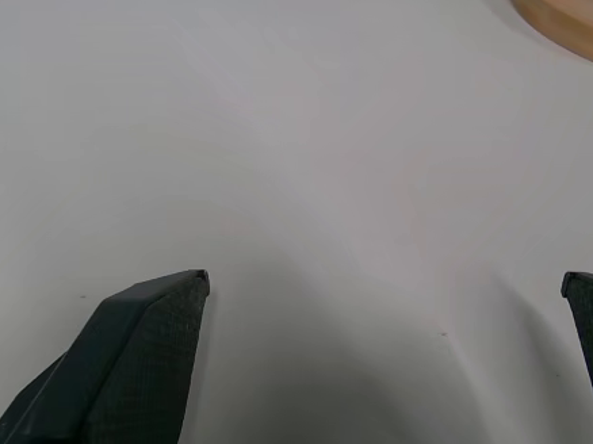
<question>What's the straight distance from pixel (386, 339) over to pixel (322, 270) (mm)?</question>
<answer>About 24 mm.</answer>
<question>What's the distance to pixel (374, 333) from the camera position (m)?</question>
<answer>Somewhere near 0.122 m.</answer>
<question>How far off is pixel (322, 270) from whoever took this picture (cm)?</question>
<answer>Pixel (322, 270) sits about 13.4 cm away.</answer>
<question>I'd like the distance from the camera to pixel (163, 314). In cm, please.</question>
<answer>I'd say 8.1 cm.</answer>
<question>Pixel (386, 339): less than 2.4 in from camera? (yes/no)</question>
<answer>no</answer>
